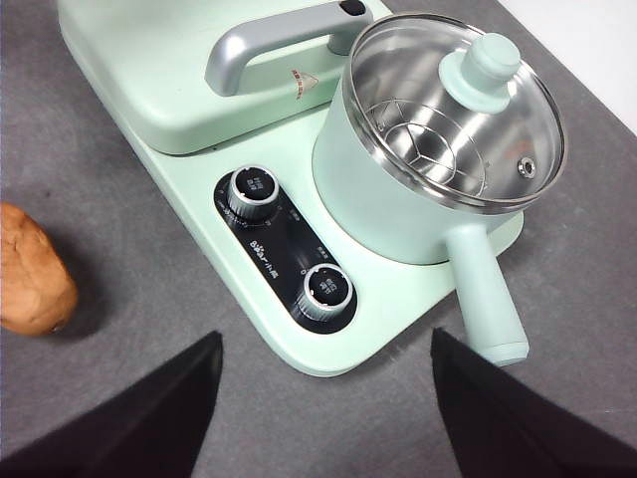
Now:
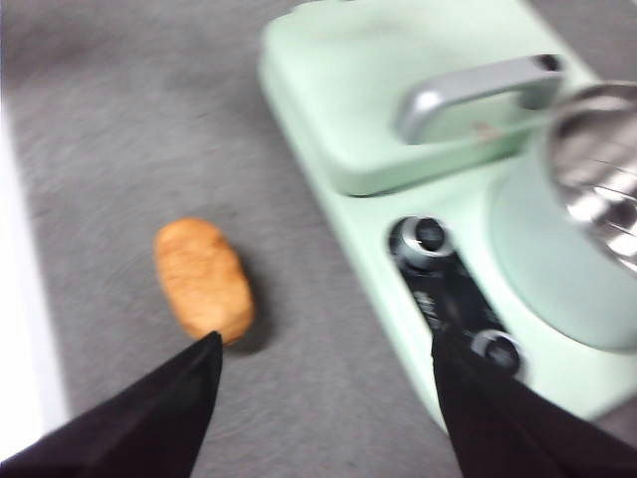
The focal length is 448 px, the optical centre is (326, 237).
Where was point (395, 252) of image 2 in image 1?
[226, 207]
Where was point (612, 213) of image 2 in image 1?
[422, 146]
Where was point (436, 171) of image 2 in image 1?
[260, 123]
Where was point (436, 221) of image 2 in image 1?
[264, 171]
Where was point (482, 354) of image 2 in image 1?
[315, 289]
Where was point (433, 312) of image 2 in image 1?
[268, 259]
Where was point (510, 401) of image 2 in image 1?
on the gripper
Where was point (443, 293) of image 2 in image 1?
[276, 239]
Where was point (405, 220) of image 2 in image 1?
[232, 174]
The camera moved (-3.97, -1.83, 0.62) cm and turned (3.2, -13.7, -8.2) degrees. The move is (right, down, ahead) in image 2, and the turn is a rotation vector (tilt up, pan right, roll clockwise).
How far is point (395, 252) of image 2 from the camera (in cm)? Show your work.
In image 1: (226, 207)
Lens distortion: small
Corrected for the turn = (226, 207) rotated by (-3.2, 13.7, 8.2) degrees = (338, 226)
Shift in x = 338 - 395 = -57 px
Pixels from centre = 338 - 326 = 12 px
Depth = (focal length · move right - pixels from centre · move ahead) / shift = (448 · (-3.97) - 12 · 0.62) / (-57) = (-1778.56 - 7.44) / (-57) = -1786 / (-57) = 31.3 cm
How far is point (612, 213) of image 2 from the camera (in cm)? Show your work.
In image 1: (422, 146)
Lens distortion: small
Corrected for the turn = (422, 146) rotated by (-3.2, 13.7, 8.2) degrees = (552, 189)
Shift in x = 552 - 612 = -60 px
Pixels from centre = 552 - 326 = 226 px
Depth = (focal length · move right - pixels from centre · move ahead) / shift = (448 · (-3.97) - 226 · 0.62) / (-60) = (-1778.56 - 140.12) / (-60) = -1918.68 / (-60) = 32.0 cm
